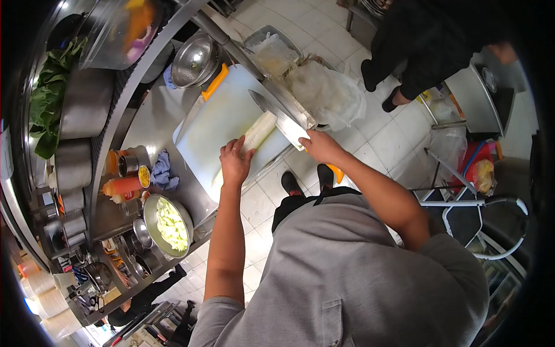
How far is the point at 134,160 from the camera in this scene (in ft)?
2.42

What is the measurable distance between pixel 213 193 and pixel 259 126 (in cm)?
27.3

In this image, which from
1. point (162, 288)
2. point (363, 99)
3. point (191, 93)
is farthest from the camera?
point (162, 288)

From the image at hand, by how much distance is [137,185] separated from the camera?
0.76 metres

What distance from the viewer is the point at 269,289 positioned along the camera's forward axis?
0.807 ft

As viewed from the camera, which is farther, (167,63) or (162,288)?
(162,288)

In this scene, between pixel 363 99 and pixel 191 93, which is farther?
pixel 363 99

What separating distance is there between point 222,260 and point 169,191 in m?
0.51

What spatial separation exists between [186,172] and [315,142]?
518mm

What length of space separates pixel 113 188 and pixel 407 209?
3.538 feet

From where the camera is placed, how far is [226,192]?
45.5cm

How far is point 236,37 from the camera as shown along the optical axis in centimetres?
52.4

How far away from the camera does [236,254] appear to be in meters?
0.37

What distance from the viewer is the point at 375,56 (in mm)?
654

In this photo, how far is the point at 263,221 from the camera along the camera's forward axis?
1524 mm

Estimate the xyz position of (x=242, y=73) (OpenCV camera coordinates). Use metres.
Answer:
(-0.090, -0.327, 0.505)

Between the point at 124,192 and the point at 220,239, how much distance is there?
70.7 cm

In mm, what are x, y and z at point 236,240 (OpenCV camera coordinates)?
(-79, 153, 394)

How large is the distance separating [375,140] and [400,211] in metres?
1.06

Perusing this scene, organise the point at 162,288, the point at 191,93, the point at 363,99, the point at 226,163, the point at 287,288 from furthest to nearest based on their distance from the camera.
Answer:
the point at 162,288 → the point at 363,99 → the point at 191,93 → the point at 226,163 → the point at 287,288

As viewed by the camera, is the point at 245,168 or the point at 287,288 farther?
the point at 245,168

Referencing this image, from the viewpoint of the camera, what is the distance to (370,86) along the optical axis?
1021 millimetres

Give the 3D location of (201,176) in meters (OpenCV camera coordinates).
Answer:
(-0.246, 0.005, 0.607)
